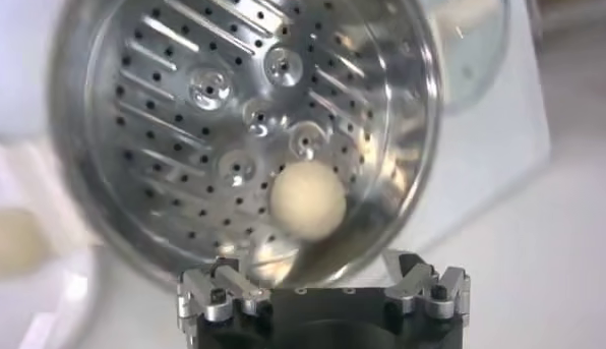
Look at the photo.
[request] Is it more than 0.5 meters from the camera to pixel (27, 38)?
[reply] no
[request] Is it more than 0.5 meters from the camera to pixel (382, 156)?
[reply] no
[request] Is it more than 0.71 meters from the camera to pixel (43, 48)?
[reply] no
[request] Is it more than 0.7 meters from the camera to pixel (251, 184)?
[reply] no
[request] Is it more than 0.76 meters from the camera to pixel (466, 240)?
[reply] no
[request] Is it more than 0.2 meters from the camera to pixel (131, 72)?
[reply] yes
